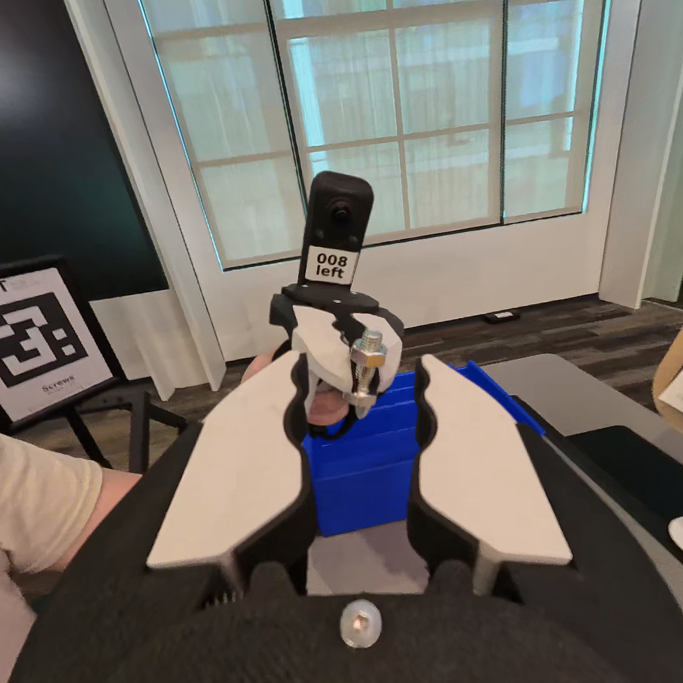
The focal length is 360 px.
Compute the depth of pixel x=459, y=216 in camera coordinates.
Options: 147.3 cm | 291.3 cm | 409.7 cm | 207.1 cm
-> 291.3 cm
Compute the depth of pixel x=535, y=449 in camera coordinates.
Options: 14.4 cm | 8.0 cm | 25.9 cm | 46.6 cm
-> 8.0 cm
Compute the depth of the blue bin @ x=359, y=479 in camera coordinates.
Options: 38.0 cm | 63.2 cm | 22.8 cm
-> 38.0 cm
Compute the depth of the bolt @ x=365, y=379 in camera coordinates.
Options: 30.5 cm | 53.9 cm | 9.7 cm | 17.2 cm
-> 17.2 cm
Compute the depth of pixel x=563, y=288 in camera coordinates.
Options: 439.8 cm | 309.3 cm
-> 309.3 cm
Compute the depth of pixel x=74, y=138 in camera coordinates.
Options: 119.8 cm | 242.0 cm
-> 119.8 cm
